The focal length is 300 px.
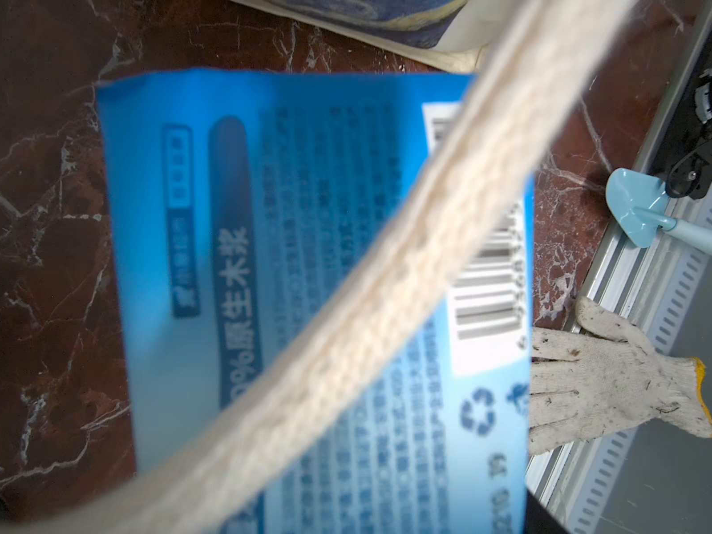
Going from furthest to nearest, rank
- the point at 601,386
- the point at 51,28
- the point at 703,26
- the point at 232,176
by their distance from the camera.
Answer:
the point at 703,26
the point at 601,386
the point at 51,28
the point at 232,176

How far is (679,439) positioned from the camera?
349 millimetres

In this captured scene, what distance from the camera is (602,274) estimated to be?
32.9 cm

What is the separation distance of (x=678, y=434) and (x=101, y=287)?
0.620 metres

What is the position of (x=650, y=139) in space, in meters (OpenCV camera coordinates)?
(0.330, -0.135, 0.334)

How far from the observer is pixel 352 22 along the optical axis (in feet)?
0.828

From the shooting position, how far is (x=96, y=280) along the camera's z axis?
248mm

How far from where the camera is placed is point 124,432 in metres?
0.256

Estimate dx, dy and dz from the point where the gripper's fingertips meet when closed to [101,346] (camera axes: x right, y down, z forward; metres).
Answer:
(-0.213, 0.012, 0.155)

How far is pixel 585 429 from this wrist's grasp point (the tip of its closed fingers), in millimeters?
349

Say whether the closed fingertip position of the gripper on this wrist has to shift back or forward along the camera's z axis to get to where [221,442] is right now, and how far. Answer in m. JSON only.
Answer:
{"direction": "back", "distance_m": 0.040}

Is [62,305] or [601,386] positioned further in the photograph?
[601,386]

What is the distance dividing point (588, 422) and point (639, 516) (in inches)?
5.45

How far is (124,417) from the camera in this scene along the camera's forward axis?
255mm

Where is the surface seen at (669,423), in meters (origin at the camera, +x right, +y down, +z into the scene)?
(0.364, 0.170, 0.346)

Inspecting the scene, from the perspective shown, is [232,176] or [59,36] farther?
[59,36]

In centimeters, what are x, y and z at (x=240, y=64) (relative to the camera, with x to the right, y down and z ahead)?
(-10.1, -16.6, 26.0)

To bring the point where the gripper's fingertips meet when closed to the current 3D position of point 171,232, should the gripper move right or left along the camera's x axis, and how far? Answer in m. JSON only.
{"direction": "left", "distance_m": 0.035}

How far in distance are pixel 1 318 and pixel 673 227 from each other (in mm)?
637

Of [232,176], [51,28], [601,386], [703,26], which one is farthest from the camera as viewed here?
[703,26]

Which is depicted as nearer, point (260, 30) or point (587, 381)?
point (260, 30)

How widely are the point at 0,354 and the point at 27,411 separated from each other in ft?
0.157

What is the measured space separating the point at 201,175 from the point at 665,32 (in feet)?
1.712

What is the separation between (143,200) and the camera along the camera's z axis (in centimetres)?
5.6

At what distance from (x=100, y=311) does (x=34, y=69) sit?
0.187 metres

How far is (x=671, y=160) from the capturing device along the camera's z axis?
0.329 m

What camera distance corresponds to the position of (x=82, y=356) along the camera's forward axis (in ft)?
0.815
